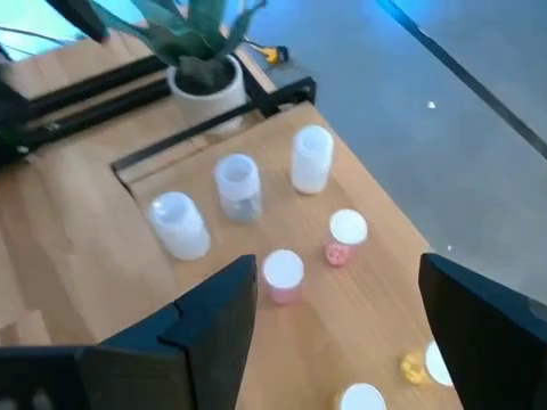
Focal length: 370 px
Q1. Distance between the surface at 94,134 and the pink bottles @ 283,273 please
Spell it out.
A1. Forty-four centimetres.

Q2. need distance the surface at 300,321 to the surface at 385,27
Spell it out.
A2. Two hundred three centimetres.

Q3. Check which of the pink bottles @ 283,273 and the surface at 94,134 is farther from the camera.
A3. The surface at 94,134.

